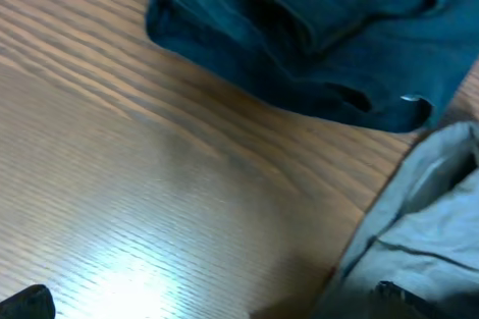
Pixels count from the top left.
| gripper lateral delta to the cloth at pixel (443, 240) | right: 18.0 cm |
| the cloth at pixel (443, 240) range from camera | 25.3 cm |
